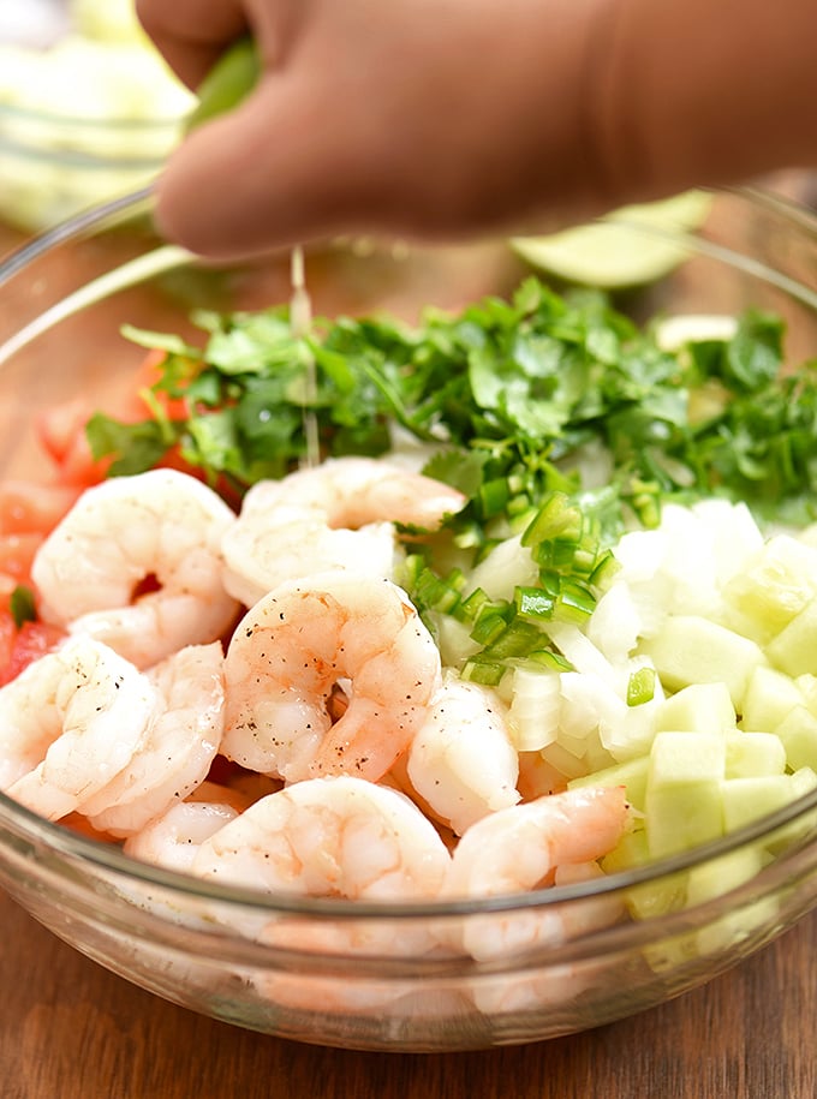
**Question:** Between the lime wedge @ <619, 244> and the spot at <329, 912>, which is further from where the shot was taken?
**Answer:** The lime wedge @ <619, 244>.

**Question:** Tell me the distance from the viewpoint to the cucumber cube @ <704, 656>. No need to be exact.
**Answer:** 37 cm.

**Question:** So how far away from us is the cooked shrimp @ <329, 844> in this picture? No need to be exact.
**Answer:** 33 cm.

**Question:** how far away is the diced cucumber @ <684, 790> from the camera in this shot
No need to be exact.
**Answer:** 34 cm.

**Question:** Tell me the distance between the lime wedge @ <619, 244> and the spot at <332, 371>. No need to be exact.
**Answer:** 10 cm.

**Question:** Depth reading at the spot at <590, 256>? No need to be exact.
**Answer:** 49 cm.

